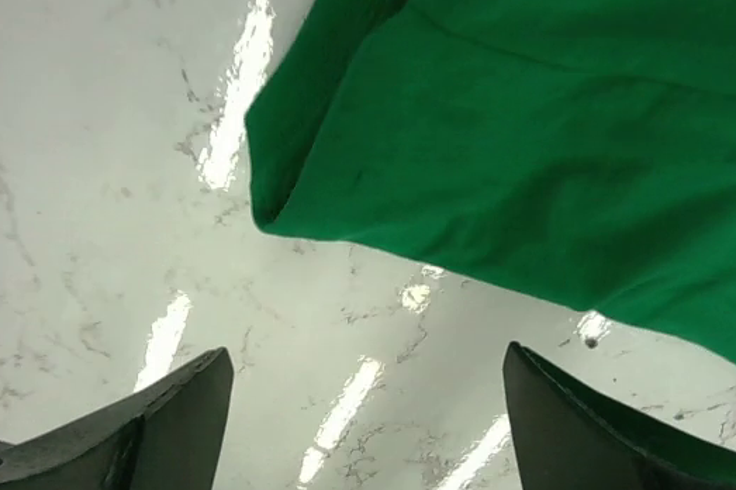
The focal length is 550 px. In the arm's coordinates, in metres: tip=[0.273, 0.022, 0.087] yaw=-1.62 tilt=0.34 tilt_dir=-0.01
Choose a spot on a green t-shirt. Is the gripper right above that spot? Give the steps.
Green t-shirt: pixel (546, 134)
Where the gripper would land: (369, 250)
Error right in the image ≈ 0.059 m
Error up in the image ≈ 0.043 m
Image right, in the arm's axes = (cos(yaw), sin(yaw)) = (cos(-1.62), sin(-1.62)) = (-0.049, -0.999)
Image up, in the arm's axes = (-sin(yaw), cos(yaw)) = (0.999, -0.049)
Move = error right × image right + error up × image up = 0.059 × (-0.049, -0.999) + 0.043 × (0.999, -0.049) = (0.040, -0.061) m
Goal = tip + move = (0.273, 0.022) + (0.040, -0.061) = (0.313, -0.039) m
Distance to move = √(0.040² + (-0.061)²) = 0.073 m
Lined up (within 0.02 m)? 0.073 ≥ 0.02, so no
